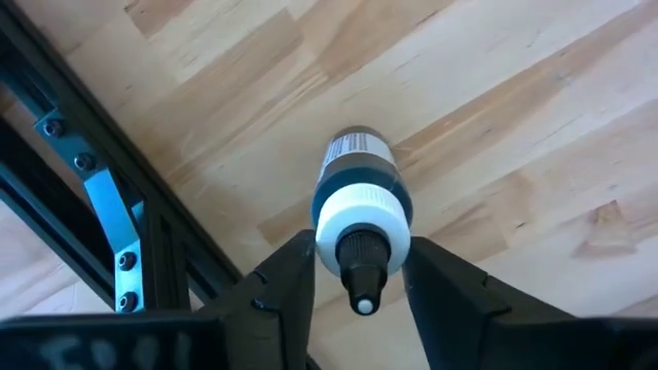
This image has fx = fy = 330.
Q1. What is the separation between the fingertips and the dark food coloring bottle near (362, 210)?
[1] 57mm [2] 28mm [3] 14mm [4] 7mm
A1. [2] 28mm

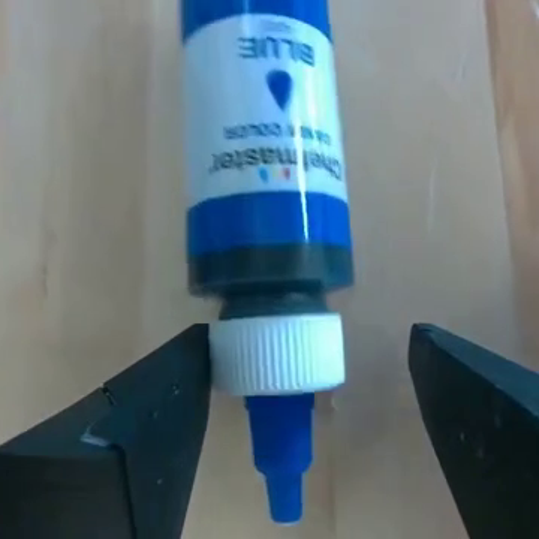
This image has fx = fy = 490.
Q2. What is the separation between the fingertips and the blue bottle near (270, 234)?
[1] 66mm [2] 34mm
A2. [2] 34mm

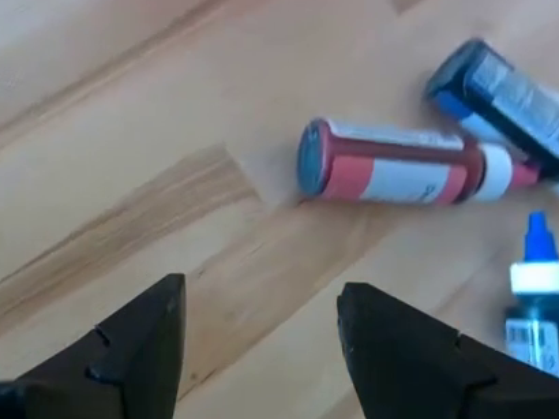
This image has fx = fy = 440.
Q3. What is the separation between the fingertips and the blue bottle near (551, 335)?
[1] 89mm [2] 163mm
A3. [2] 163mm

